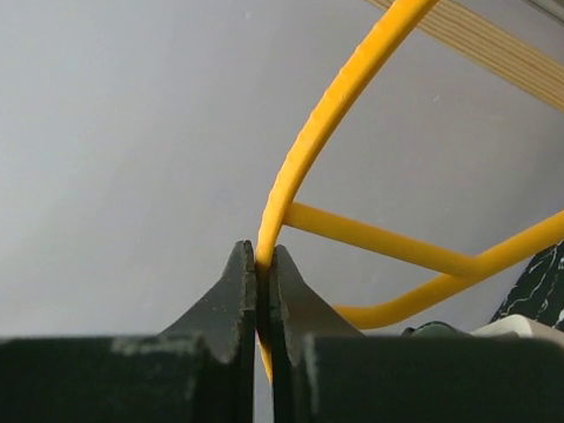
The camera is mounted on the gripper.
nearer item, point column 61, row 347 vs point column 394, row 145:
Point column 61, row 347
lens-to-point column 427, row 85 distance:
68.7 centimetres
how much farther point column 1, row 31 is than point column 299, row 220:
48.9 centimetres
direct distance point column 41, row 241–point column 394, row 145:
56.9 centimetres
